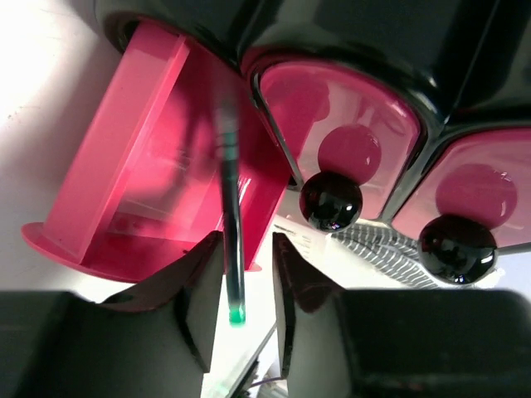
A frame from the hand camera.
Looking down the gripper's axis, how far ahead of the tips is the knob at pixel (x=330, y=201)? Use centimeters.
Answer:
1.5cm.
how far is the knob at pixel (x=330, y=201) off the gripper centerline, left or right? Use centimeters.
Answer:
Right: 3.8cm.
